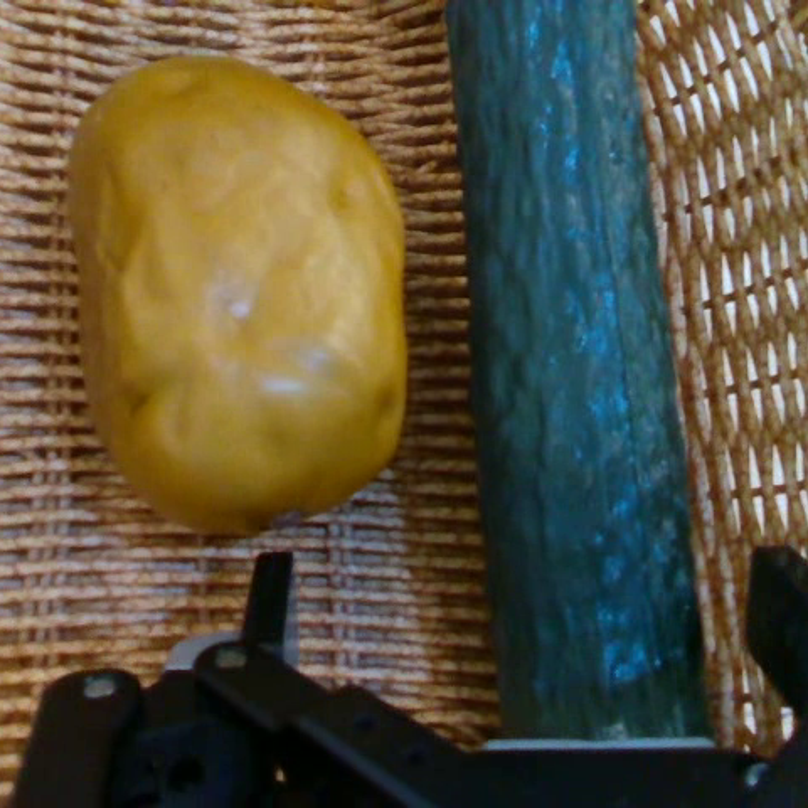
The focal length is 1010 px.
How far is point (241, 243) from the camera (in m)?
0.18
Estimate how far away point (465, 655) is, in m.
0.22
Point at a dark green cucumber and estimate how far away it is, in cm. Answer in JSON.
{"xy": [579, 430], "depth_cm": 18.5}
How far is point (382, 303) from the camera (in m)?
0.18
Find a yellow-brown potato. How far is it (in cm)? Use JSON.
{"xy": [238, 231], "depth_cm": 17.8}
